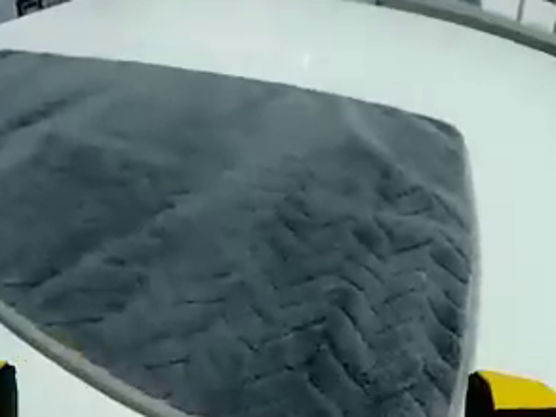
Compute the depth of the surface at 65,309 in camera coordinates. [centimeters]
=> About 16.6 centimeters
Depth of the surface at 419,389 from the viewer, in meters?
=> About 0.149 meters
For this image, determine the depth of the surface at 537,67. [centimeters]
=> About 68.6 centimeters
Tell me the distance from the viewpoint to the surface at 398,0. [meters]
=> About 2.161 meters
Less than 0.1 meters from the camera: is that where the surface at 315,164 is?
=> Nope
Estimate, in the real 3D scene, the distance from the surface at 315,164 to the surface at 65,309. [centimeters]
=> About 18.7 centimeters
